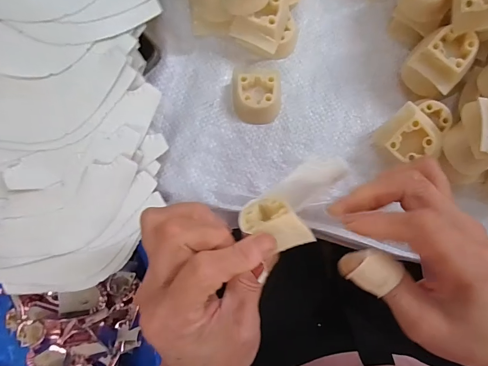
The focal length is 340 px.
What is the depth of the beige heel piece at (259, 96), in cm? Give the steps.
Edges: (257, 68), (257, 125)
Physical size ≈ 4.6 cm
Size in pixels = 125 - 68 = 57 px
Distance = focal length * physical size / size in pixels = 340 * 4.6 / 57 = 27.4 cm
